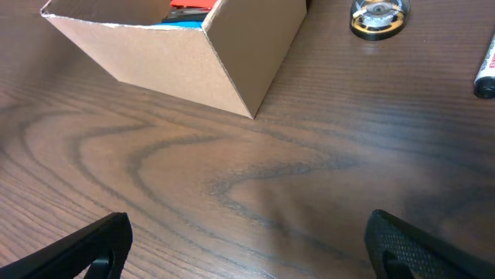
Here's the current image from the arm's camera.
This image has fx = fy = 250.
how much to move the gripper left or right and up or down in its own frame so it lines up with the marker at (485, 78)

Right by 15.8 cm and up by 3.9 cm.

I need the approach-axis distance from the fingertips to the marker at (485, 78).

About 9.6 cm.

